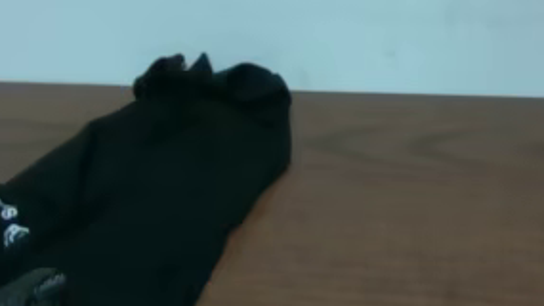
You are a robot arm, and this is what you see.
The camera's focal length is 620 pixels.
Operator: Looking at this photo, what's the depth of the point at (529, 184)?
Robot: Estimated at 19.2 inches.
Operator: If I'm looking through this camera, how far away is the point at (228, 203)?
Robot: About 18.4 inches from the camera.
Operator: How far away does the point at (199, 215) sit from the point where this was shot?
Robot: It's 17.9 inches away.
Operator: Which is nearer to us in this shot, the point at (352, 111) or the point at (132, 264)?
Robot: Should be the point at (132, 264).
